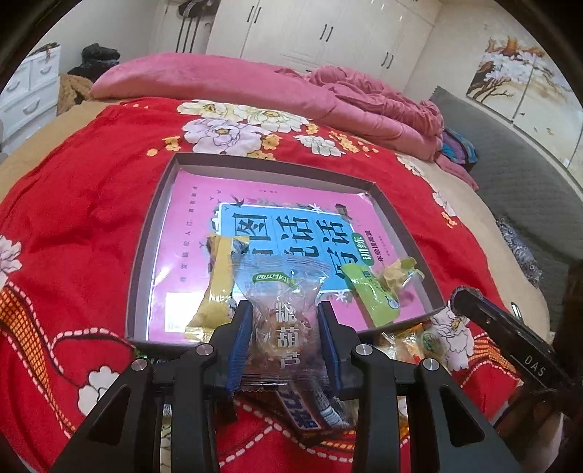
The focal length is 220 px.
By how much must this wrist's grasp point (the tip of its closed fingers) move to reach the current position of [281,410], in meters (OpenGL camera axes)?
(-0.004, -0.080, 0.000)

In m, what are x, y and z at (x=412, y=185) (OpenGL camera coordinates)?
(0.283, 0.145, -0.438)

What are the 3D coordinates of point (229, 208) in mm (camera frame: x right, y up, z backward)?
(-65, 46, -242)

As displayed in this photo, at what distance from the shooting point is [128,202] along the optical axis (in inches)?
7.83

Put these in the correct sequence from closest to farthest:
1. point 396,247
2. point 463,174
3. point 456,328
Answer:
point 456,328
point 396,247
point 463,174

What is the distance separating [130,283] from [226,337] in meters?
0.092

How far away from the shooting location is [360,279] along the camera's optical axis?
0.218 m

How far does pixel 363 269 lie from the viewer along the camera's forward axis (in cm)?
23.8

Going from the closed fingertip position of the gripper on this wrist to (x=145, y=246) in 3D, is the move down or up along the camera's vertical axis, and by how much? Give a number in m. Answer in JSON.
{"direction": "up", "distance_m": 0.037}

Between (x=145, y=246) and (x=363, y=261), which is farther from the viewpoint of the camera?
(x=363, y=261)

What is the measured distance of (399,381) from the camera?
0.200 feet

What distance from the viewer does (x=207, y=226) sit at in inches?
8.54

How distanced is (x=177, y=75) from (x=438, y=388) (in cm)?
71.5

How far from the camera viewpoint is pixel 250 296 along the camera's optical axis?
0.352ft

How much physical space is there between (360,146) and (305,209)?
0.341 metres

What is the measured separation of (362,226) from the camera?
0.968 ft

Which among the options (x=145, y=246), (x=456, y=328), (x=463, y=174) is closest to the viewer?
(x=145, y=246)

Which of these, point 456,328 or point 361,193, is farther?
point 361,193

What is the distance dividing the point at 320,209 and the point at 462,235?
0.343m

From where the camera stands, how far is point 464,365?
18.0 cm

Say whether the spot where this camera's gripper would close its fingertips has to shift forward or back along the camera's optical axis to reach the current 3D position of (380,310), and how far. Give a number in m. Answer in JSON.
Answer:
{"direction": "forward", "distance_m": 0.062}

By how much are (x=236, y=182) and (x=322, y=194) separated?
121 millimetres

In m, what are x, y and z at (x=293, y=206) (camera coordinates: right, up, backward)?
(0.008, 0.053, -0.275)

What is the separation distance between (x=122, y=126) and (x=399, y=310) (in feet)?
1.681

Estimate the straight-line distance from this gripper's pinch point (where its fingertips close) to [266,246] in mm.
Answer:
103

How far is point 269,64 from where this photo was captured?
0.680 meters

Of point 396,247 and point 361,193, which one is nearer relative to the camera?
point 396,247
